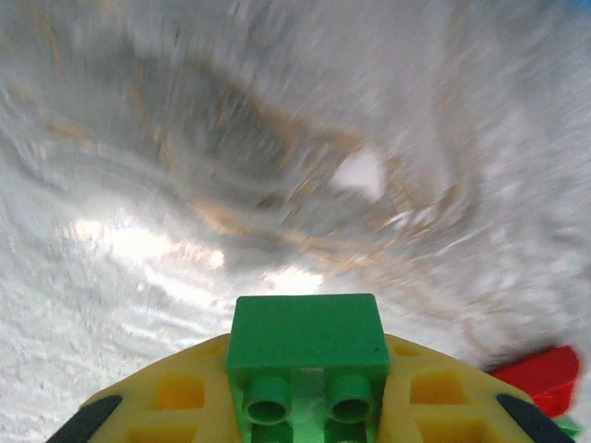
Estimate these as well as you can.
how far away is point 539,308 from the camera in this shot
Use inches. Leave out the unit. 7.7
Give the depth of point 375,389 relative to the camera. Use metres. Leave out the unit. 0.073
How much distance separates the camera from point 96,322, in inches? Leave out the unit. 5.2
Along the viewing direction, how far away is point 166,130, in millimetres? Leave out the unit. 109
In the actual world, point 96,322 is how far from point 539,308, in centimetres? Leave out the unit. 21.5
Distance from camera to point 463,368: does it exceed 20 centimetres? No.
